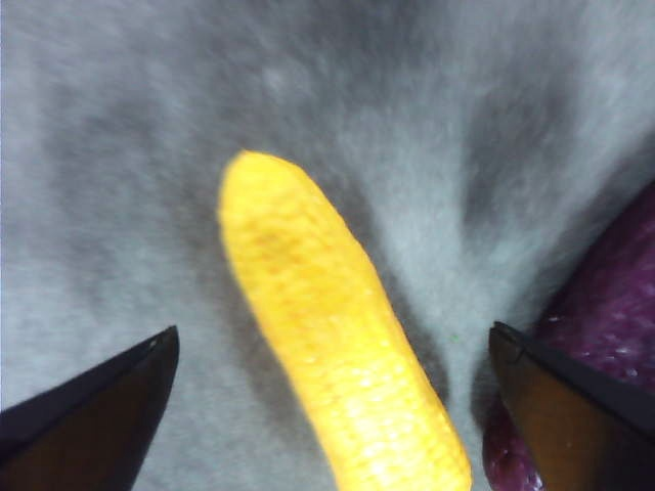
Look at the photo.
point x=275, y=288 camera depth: 0.137 m
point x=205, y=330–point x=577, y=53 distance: 0.166 m
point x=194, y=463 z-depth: 0.180 m
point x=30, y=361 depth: 0.168 m
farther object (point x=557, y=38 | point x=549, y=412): point x=557, y=38
